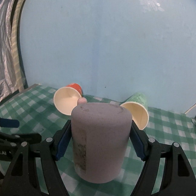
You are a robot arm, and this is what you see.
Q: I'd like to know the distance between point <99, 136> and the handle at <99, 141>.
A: 0.5 cm.
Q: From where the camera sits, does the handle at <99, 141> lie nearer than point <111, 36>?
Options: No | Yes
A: Yes
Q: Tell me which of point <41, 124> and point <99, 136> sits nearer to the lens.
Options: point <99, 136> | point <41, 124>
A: point <99, 136>
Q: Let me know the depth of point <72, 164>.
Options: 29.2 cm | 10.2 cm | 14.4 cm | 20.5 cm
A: 14.4 cm
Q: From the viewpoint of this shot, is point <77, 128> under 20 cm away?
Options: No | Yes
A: Yes
